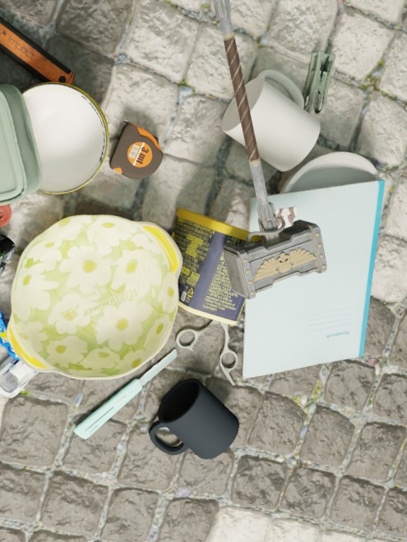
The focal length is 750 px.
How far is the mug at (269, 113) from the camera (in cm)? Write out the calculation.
Opposite edges: (233, 98), (308, 153)
Physical size across the line of sight ≈ 11.3 cm
Size in the image = sqrt((308 - 233)^2 + (153 - 98)^2) = 93 px
Depth = focal length * physical size / size in the image = 750 * 11.3 / 93 = 91.1 cm
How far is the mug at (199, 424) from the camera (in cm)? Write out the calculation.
Opposite edges: (164, 394), (223, 452)
Physical size across the line of sight ≈ 10.6 cm
Size in the image = sqrt((223 - 164)^2 + (452 - 394)^2) = 83 px
Depth = focal length * physical size / size in the image = 750 * 10.6 / 83 = 95.8 cm
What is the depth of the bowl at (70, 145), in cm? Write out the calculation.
Opposite edges: (63, 83), (63, 194)
Physical size across the line of sight ≈ 12.3 cm
Size in the image = 194 - 83 = 111 px
Depth = focal length * physical size / size in the image = 750 * 12.3 / 111 = 83.1 cm
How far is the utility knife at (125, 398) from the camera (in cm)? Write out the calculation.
Opposite edges: (77, 436), (177, 351)
Physical size across the line of sight ≈ 16.6 cm
Size in the image = sqrt((177 - 77)^2 + (436 - 351)^2) = 131 px
Depth = focal length * physical size / size in the image = 750 * 16.6 / 131 = 95.0 cm
